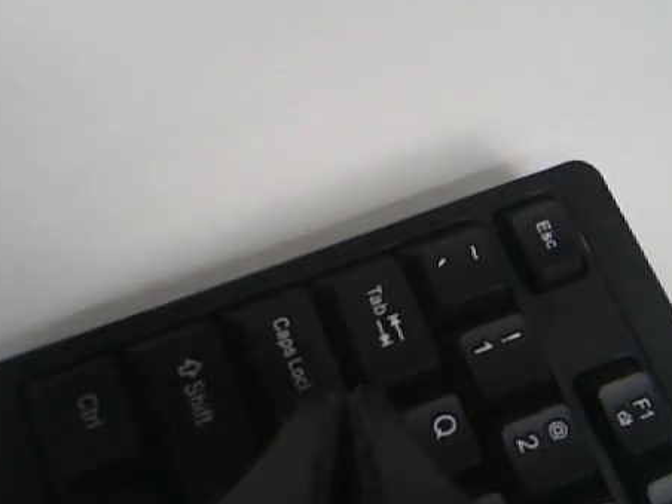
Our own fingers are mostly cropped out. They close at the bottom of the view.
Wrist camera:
To reach the keyboard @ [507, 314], how far do I go left or right, up or down, forward or back?
Right: 33 millimetres / up: 16 millimetres / forward: 30 millimetres
